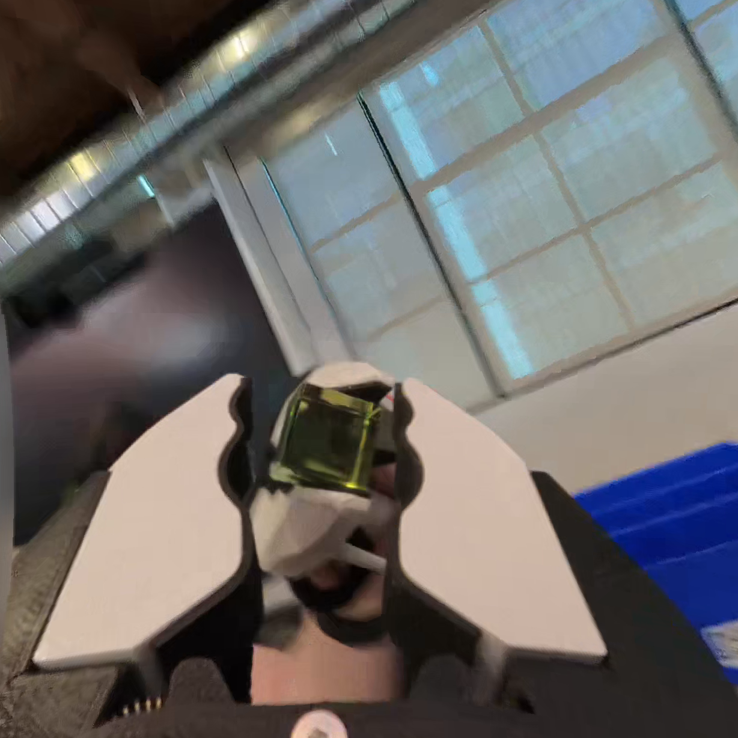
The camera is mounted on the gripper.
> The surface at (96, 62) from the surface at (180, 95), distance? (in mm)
around 452 mm
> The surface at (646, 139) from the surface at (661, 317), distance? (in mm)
around 936 mm
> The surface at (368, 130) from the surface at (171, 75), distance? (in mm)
around 1218 mm
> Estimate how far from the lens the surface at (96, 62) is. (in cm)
around 244.5 cm
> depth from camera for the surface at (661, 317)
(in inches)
around 108.4 in
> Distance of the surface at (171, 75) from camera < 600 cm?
yes
